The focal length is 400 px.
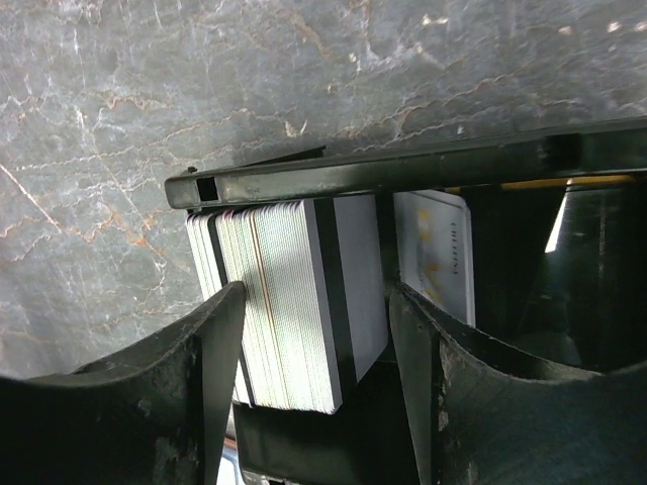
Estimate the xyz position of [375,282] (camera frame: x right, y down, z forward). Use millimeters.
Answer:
(24, 17, 174)

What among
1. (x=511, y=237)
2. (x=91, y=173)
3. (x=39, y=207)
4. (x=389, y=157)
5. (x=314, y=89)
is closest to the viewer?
(x=389, y=157)

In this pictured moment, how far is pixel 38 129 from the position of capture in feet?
0.84

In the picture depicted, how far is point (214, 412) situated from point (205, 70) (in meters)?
0.16

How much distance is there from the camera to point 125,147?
0.23 m

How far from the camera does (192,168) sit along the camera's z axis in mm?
208

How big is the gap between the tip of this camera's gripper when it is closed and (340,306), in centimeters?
1.1

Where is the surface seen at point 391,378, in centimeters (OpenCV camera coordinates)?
(3.2, 6.1, 17.8)

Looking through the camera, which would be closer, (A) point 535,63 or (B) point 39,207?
(A) point 535,63

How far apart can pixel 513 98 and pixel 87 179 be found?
246 mm

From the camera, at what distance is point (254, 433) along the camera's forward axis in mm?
166

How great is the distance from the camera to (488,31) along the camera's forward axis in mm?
143

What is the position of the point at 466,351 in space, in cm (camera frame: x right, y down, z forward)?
(3.1, 2.3, 8.3)

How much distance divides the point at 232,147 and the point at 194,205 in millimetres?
84

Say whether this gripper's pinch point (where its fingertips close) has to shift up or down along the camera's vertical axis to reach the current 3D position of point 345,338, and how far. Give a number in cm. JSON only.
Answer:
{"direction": "down", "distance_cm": 1.9}

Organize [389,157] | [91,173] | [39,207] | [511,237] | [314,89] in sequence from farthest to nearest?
[39,207]
[91,173]
[314,89]
[511,237]
[389,157]

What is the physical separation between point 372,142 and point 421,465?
123mm

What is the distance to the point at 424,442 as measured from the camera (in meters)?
0.10

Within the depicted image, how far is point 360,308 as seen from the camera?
16.3 cm

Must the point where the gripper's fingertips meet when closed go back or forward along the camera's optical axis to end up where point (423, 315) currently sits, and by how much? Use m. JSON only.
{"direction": "back", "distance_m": 0.043}

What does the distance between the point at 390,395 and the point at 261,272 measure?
0.257 ft

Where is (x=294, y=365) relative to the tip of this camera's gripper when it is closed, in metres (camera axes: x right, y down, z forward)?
(-0.008, 0.029, 0.004)

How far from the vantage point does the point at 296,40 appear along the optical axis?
0.17 metres

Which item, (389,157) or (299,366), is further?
(299,366)

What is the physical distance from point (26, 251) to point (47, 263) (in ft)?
0.08

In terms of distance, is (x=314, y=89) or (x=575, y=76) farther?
(x=314, y=89)

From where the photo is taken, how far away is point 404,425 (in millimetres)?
152
